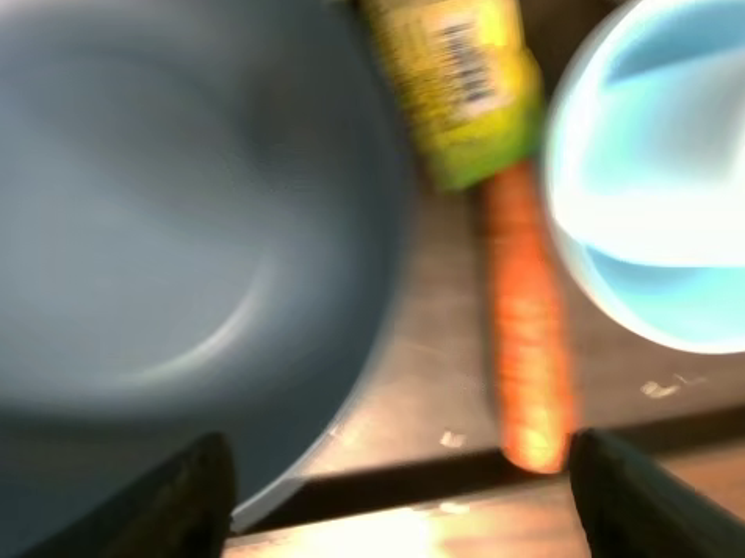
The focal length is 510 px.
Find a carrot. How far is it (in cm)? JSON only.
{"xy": [528, 308], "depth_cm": 18.4}
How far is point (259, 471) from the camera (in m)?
0.159
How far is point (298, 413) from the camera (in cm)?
16.8
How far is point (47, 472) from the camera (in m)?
0.171
